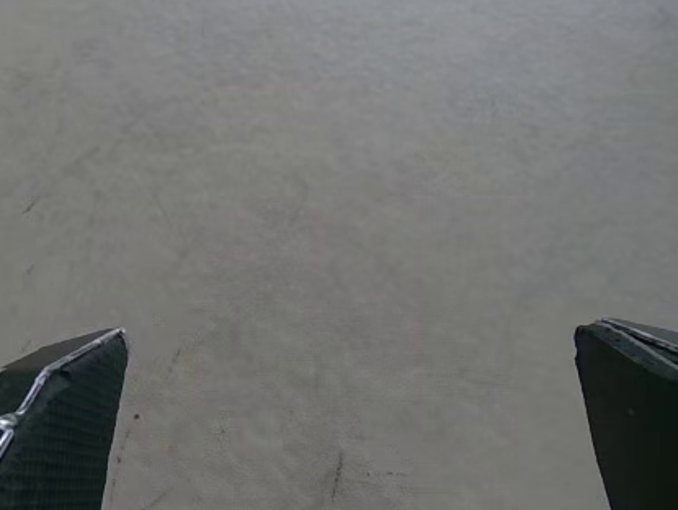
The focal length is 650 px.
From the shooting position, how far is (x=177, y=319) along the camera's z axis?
165mm

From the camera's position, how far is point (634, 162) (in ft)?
0.64

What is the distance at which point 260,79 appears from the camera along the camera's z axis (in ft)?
0.71

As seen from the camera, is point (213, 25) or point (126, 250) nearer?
point (126, 250)

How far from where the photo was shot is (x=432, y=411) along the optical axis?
0.504ft

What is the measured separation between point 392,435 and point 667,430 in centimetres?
8.2

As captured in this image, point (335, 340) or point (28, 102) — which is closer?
point (335, 340)

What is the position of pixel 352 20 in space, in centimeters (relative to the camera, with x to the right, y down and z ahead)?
(0.4, -8.3, 23.2)

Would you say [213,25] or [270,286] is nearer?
[270,286]

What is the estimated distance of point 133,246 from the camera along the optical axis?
0.18 meters

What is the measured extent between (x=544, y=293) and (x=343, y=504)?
0.07 m

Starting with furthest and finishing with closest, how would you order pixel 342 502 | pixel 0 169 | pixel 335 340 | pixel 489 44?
pixel 489 44
pixel 0 169
pixel 335 340
pixel 342 502

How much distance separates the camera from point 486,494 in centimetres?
14.3

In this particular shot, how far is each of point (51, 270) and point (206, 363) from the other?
0.174ft

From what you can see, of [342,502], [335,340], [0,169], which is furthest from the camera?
[0,169]

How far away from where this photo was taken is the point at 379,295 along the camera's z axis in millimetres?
171

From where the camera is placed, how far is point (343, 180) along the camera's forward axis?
7.56 inches

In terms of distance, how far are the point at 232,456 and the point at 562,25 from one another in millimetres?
183

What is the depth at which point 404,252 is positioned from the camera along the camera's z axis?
17.8 cm

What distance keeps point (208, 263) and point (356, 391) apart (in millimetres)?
54

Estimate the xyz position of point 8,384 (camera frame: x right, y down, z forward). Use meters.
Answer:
(-0.039, 0.015, 0.072)

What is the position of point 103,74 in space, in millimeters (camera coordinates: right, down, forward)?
(-80, -61, 215)

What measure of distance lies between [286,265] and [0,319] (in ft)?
0.25
